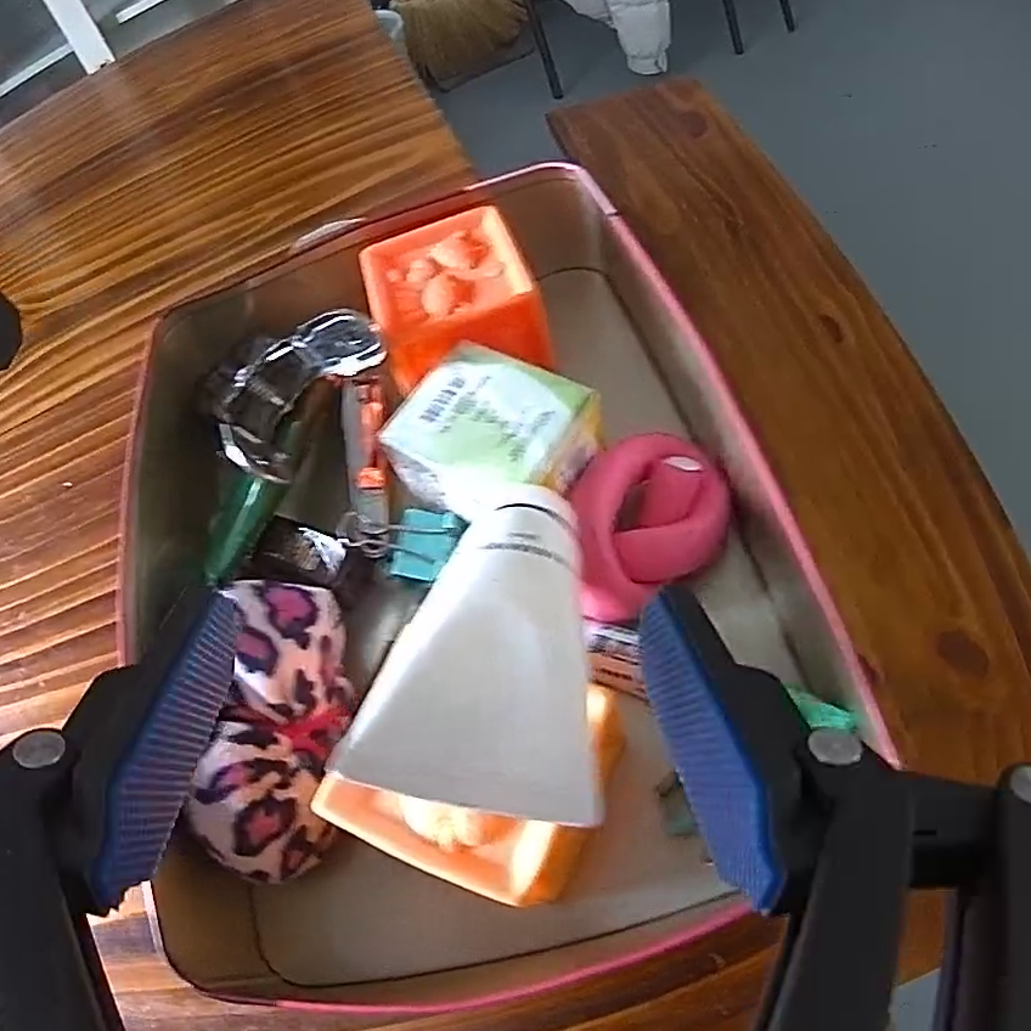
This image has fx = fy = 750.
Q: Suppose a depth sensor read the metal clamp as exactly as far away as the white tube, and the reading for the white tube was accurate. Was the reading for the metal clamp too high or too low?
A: too low
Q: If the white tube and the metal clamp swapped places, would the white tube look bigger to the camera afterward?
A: no
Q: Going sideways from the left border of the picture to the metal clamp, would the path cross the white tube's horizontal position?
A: no
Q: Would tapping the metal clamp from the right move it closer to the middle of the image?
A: no
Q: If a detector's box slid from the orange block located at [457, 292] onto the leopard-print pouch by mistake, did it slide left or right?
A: left
